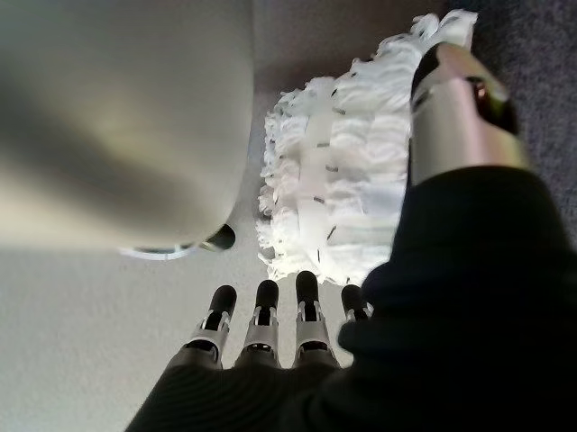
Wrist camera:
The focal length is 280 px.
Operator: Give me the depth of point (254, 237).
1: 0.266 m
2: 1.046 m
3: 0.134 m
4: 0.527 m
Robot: 4
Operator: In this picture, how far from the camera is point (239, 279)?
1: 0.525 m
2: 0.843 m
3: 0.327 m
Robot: 1
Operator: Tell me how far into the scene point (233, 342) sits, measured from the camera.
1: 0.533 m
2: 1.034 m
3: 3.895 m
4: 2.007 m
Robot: 1
